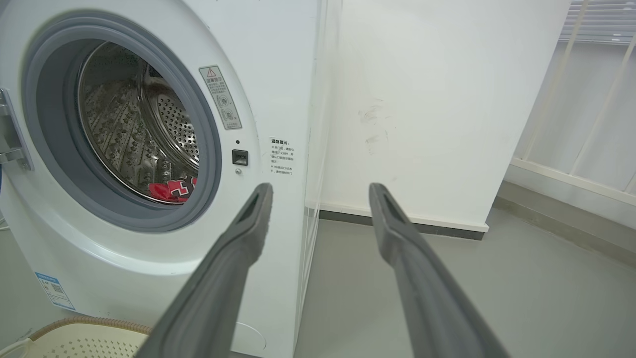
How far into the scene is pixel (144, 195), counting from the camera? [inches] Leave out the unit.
20.4
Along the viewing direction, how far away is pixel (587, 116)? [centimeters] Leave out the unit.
111.5
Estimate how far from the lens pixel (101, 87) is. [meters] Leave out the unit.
0.582
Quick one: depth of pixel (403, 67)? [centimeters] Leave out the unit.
80.6
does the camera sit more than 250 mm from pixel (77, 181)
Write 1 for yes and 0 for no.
1
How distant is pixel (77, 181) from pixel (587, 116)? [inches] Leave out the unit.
75.2
